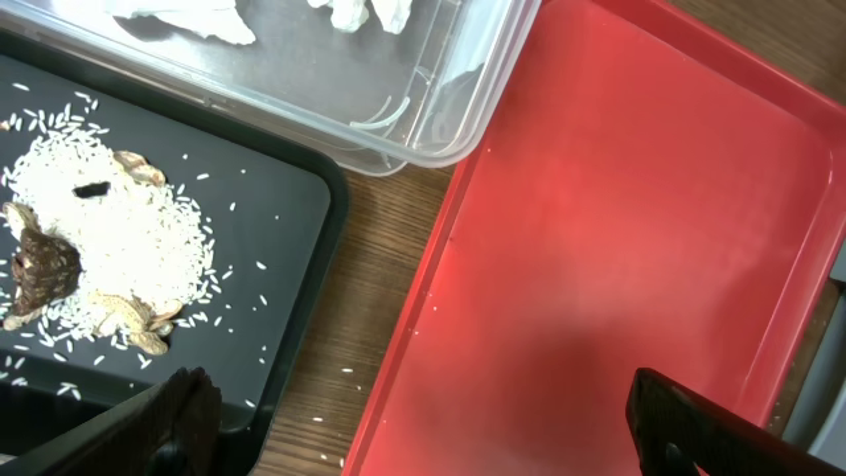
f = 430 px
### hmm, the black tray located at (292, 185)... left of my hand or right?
The black tray located at (292, 185) lies to the gripper's left.

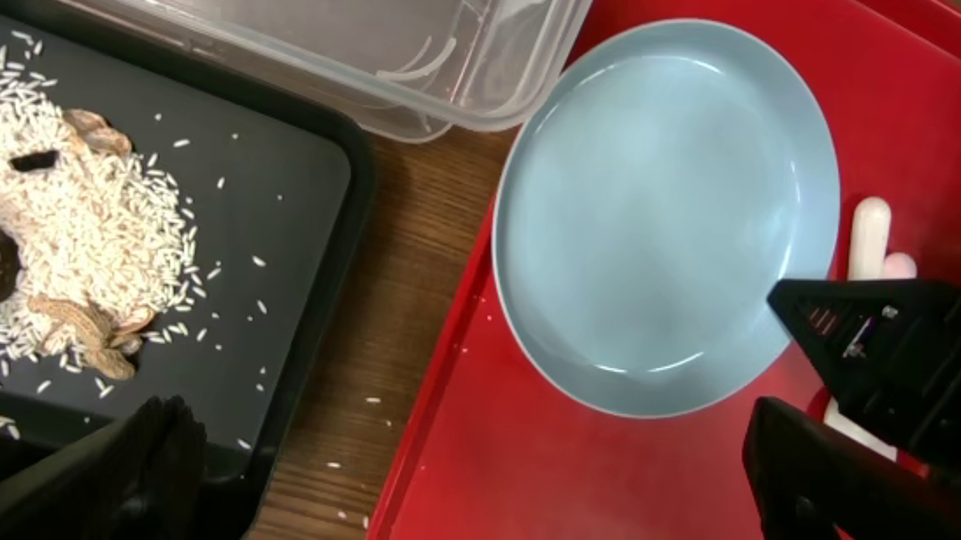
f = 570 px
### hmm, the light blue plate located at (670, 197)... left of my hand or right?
The light blue plate located at (670, 197) lies to the gripper's right.

